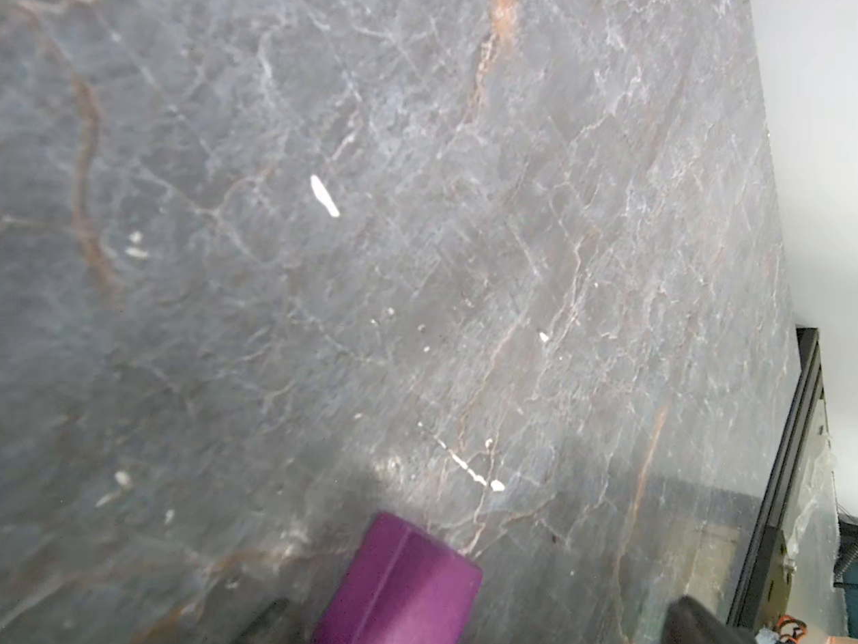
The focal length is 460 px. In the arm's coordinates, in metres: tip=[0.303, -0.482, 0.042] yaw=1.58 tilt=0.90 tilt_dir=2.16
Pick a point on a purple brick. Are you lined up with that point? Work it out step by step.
Purple brick: at (391, 639)
Where the gripper would land if lowered straight down: (440, 595)
Offset right in the image: about -0.012 m
Offset up in the image: about -0.005 m
Image right, in the arm's axes = (cos(yaw), sin(yaw)) = (cos(1.58), sin(1.58)) = (-0.009, 1.000)
Image up, in the arm's axes = (-sin(yaw), cos(yaw)) = (-1.000, -0.009)
Move = offset right * image right + offset up * image up = -0.012 * (-0.009, 1.000) + (-0.005) * (-1.000, -0.009) = (0.005, -0.012) m
Target = tip + move = (0.303, -0.482) + (0.005, -0.012) = (0.308, -0.494) m
Length of the move = sqrt(0.005^2 + (-0.012)^2) = 0.013 m
Lined up (within 0.02 m)? 0.013 < 0.02, so yes
